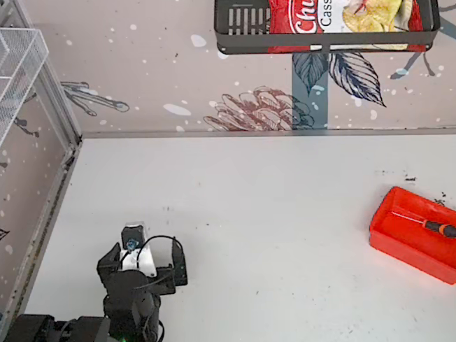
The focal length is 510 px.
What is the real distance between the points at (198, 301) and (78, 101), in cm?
58.3
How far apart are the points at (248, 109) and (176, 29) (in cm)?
26.2
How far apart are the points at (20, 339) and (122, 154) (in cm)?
76.0
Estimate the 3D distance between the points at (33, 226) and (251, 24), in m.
0.655
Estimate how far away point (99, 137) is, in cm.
126.1
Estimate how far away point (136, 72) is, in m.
1.144
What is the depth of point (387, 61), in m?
1.139
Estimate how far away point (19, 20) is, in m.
1.011
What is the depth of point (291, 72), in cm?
115.7
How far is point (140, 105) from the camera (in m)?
1.220
